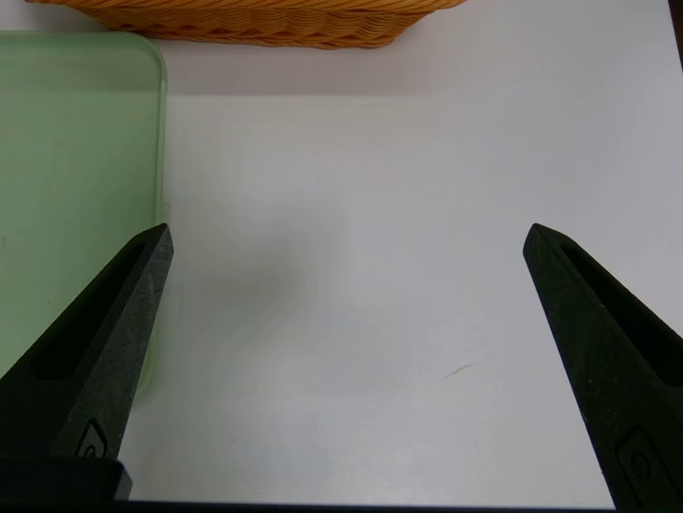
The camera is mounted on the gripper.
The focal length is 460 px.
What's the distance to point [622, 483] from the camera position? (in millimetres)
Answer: 79
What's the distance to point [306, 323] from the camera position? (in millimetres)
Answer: 313
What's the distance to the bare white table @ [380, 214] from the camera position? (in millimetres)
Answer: 338
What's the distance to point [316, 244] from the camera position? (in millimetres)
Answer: 326
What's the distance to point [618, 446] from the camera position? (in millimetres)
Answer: 81
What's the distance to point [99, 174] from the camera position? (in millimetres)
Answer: 317
